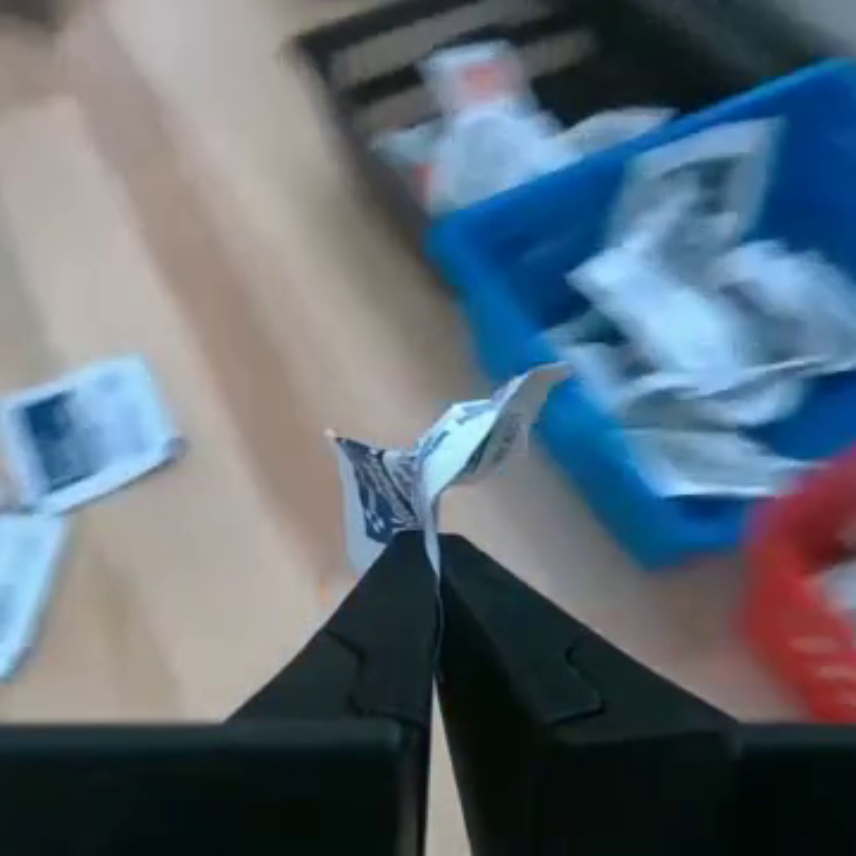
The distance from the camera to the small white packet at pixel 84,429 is 25 centimetres.
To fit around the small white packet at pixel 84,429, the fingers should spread 5 centimetres.
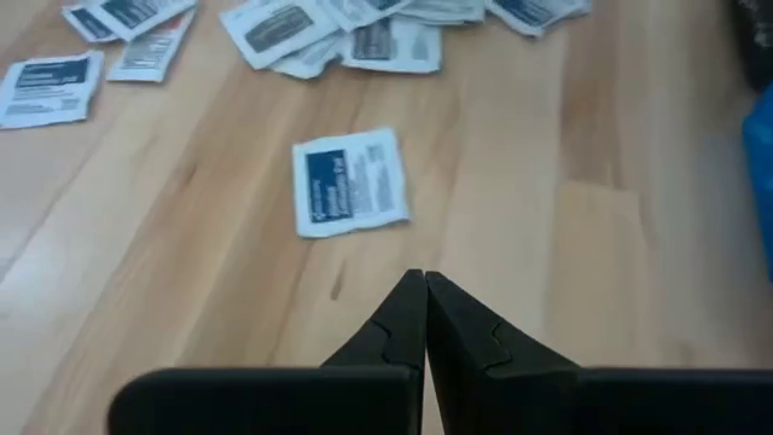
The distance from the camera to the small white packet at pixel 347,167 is 18 centimetres.
